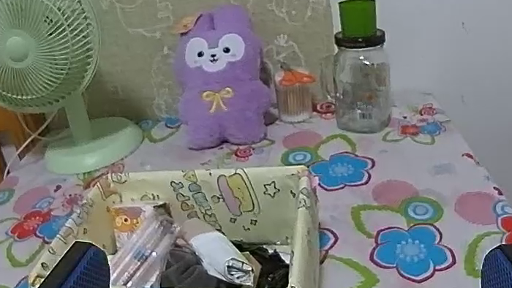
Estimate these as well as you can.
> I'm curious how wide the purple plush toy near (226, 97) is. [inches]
Probably around 5.0 in.
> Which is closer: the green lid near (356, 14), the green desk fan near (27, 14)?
The green desk fan, it seems.
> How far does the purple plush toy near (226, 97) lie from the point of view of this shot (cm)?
I'd say 63.7 cm.
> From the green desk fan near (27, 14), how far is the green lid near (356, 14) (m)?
0.434 m or so.
